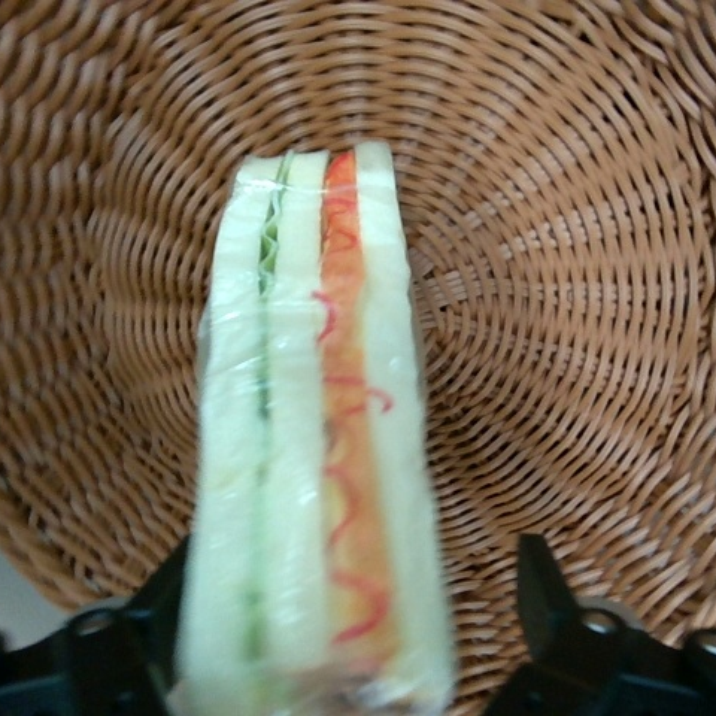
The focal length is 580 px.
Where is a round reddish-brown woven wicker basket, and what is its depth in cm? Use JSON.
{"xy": [649, 299], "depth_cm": 19.2}
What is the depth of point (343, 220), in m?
0.15
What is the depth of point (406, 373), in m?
0.14
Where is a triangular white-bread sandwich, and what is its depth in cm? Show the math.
Location: (324, 449)
Opposite edges: (199, 429), (424, 429)
Span in the image = 424 − 199 = 225 px
Real span ≈ 5.1 cm
Distance from the camera = focal length × real span ÷ span in the image = 580 × 5.1 ÷ 225 = 13.1 cm
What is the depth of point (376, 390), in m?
0.13
